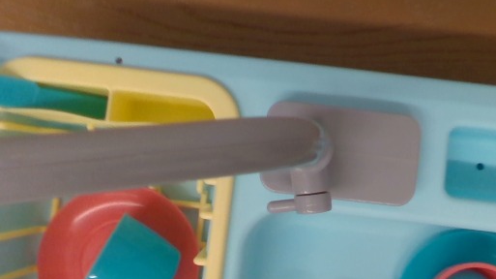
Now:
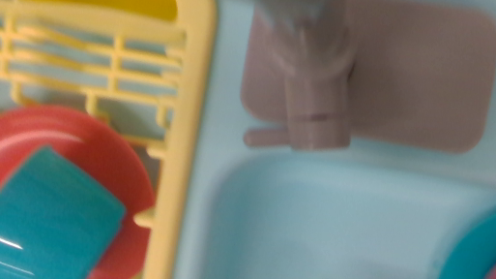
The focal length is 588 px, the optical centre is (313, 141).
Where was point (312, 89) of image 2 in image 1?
[308, 178]
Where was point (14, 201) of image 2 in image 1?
[112, 253]
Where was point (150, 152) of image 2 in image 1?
[201, 215]
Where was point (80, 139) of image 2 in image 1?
[142, 205]
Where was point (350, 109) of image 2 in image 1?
[330, 182]
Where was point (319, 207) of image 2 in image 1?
[312, 243]
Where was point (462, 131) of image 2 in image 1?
[401, 192]
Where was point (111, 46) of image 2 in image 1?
hidden
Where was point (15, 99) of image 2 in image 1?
hidden
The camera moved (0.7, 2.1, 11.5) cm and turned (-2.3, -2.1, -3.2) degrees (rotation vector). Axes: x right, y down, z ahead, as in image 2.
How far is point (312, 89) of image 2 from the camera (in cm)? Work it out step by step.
In image 1: (308, 178)
Lens distortion: small
With the camera's turn undone = (308, 178) rotated by (2.3, 2.1, 3.2) degrees = (328, 155)
Shift in y = 155 - 89 = 66 px
Pixels from centre = 155 - 141 = 14 px
Depth = (focal length * move down - pixels from centre * move ahead) / shift = (588 * 2.1 - 14 * 11.5) / 66 = (1234.8 - 161) / 66 = 1073.8 / 66 = 16.3 cm
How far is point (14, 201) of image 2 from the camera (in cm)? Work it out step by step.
In image 1: (112, 253)
Lens distortion: too large to triangulate
Estimated depth ~ 21.5 cm
